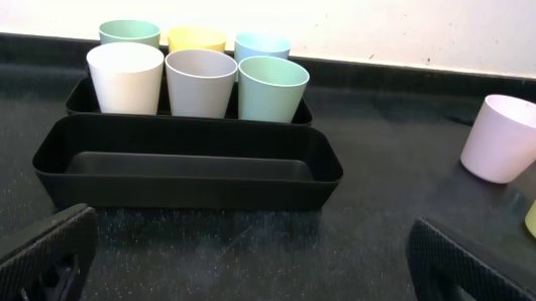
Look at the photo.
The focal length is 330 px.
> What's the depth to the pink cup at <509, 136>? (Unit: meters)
0.340 m
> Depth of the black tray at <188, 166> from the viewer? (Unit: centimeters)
33.2 cm
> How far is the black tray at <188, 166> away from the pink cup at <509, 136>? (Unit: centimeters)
33.6 cm
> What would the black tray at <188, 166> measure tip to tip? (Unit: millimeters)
260 mm
